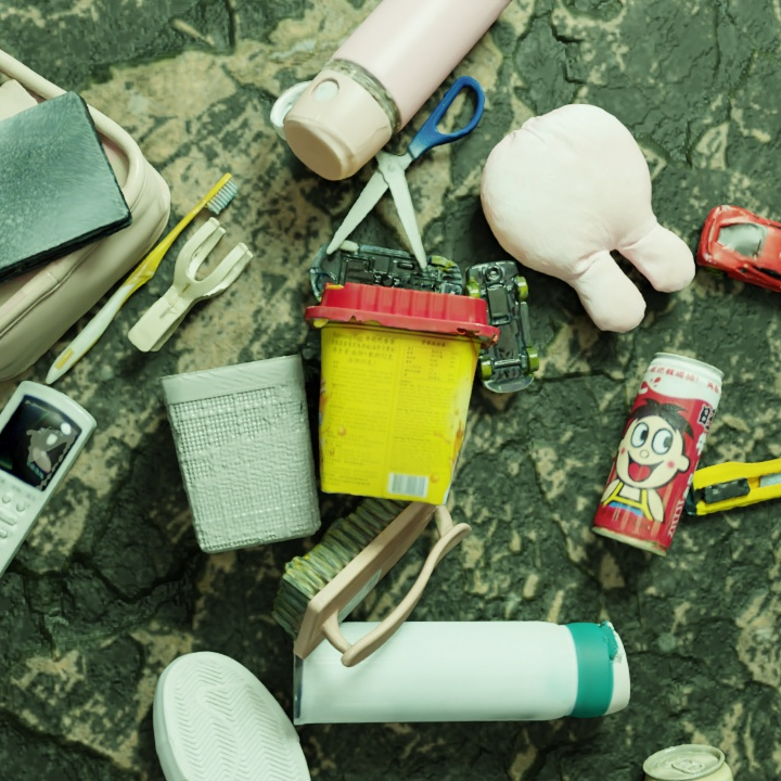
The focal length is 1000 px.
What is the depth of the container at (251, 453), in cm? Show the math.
Opposite edges: (230, 365), (261, 545)
Real span ≈ 11.9 cm
Span in pixels = √((261 − 230)² + (545 − 365)²) = 183 px
Distance = focal length × real span / span in pixels = 1000 × 11.9 / 183 = 65.0 cm
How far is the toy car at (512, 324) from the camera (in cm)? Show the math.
Opposite edges: (494, 261), (512, 392)
Real span ≈ 9.2 cm
Span in pixels = √((512 − 494)² + (392 − 261)²) = 132 px
Distance = focal length × real span / span in pixels = 1000 × 9.2 / 132 = 69.7 cm
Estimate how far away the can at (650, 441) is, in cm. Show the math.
Opposite edges: (691, 358), (627, 544)
Real span ≈ 13.6 cm
Span in pixels = √((691 − 627)² + (544 − 358)²) = 197 px
Distance = focal length × real span / span in pixels = 1000 × 13.6 / 197 = 69.0 cm
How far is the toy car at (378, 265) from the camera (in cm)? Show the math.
Opposite edges: (309, 274), (460, 269)
Real span ≈ 10.5 cm
Span in pixels = √((460 − 309)² + (274 − 269)²) = 151 px
Distance = focal length × real span / span in pixels = 1000 × 10.5 / 151 = 69.5 cm
